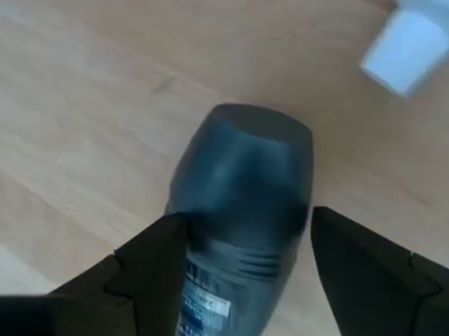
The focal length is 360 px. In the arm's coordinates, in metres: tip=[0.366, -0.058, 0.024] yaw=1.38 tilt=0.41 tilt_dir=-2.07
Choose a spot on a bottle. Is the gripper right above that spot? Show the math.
Bottle: pixel (238, 193)
Where the gripper would land: (247, 219)
Gap right in the picture ≈ 0.000 m
Gap up in the picture ≈ 0.011 m
Picture right, in the arm's axes = (cos(yaw), sin(yaw)) = (cos(1.38), sin(1.38)) = (0.190, 0.982)
Picture up, in the arm's axes = (-sin(yaw), cos(yaw)) = (-0.982, 0.190)
Move = gap right × picture right + gap up × picture up = 0.000 × (0.190, 0.982) + 0.011 × (-0.982, 0.190) = (-0.011, 0.002) m
Goal = tip + move = (0.366, -0.058) + (-0.011, 0.002) = (0.355, -0.056) m
Distance to move = √((-0.011)² + 0.002²) = 0.011 m
Lined up (within 0.02 m)? 0.011 < 0.02, so yes
